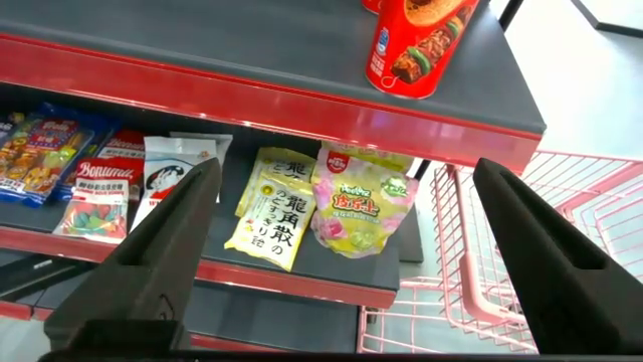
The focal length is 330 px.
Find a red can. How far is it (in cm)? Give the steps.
Pixel: (420, 24)
Opposite edges: (375, 32), (454, 51)
Size in the image = sqrt((454 - 375)^2 + (51 - 32)^2) = 81 px
True size ≈ 6.1 cm
Depth = focal length * true size / size in the image = 330 * 6.1 / 81 = 24.9 cm
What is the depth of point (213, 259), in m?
0.605
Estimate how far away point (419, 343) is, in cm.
103.4
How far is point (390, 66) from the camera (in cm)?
25.9
